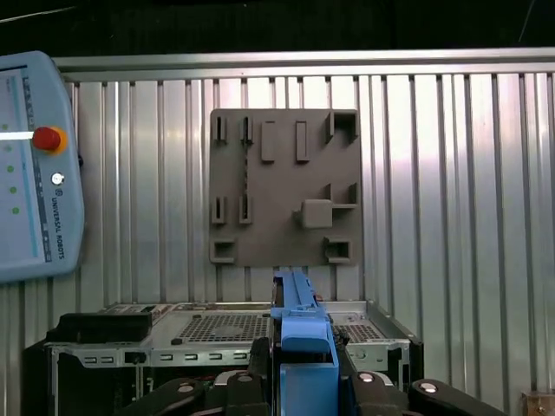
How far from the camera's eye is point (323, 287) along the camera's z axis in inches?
18.74

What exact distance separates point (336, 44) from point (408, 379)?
1278mm

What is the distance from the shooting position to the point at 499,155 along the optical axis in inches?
18.95

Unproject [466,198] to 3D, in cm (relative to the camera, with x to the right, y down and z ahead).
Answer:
(26.7, -2.0, 48.0)

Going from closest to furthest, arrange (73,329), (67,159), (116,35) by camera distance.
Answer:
(73,329)
(67,159)
(116,35)

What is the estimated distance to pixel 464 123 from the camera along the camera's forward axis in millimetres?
483

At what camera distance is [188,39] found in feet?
4.293

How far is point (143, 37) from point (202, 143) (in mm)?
1090

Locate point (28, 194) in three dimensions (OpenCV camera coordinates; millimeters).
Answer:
(-326, -23, 444)

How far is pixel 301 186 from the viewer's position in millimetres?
470

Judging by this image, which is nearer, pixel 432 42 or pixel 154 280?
pixel 154 280

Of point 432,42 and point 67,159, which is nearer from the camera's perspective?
point 67,159

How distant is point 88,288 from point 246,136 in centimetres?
30.4

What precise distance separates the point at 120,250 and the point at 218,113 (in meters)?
0.234

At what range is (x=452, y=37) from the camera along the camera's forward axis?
1313 millimetres

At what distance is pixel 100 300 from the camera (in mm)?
474

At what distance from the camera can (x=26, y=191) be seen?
0.444 m

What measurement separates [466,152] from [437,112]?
0.228 feet

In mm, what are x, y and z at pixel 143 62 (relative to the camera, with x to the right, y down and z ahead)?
(-190, -211, 481)

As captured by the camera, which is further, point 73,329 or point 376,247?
point 376,247

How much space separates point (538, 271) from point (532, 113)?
0.224 m

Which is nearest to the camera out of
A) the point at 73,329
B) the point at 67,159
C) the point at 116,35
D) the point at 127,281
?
the point at 73,329

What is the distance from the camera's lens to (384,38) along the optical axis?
1307 millimetres
